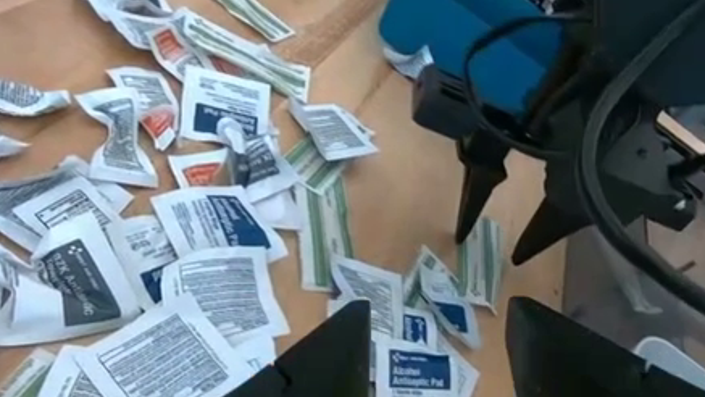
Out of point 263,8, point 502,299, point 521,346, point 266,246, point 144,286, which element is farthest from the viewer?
point 263,8

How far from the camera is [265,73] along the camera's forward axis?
1.172ft

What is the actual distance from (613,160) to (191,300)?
0.658ft

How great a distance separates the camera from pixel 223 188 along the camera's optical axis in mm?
281

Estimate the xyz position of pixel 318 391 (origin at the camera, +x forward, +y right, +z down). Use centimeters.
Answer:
(6.5, -0.4, 2.4)

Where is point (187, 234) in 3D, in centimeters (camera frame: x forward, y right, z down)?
(25.6, -7.8, 1.8)

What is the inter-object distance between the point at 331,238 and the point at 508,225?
15.9 centimetres

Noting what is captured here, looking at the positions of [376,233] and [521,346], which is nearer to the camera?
[521,346]

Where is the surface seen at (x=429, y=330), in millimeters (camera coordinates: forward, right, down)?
(284, 43, 73)

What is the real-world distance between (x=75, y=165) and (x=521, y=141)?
0.737 ft

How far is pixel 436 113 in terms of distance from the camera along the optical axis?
27.9 centimetres

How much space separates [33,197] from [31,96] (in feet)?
0.20

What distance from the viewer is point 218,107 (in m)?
0.32

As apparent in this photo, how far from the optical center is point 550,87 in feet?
0.92

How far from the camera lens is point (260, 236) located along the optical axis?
0.27m

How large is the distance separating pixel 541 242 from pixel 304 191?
15.8cm

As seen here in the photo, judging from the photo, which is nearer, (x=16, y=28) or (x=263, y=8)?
(x=16, y=28)

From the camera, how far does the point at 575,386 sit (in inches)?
2.80

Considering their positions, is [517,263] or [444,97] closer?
[444,97]

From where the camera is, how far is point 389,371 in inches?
10.03

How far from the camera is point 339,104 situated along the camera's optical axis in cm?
38.7

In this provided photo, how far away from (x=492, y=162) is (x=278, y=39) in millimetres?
194

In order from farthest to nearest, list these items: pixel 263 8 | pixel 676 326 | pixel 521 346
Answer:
pixel 263 8 > pixel 676 326 > pixel 521 346
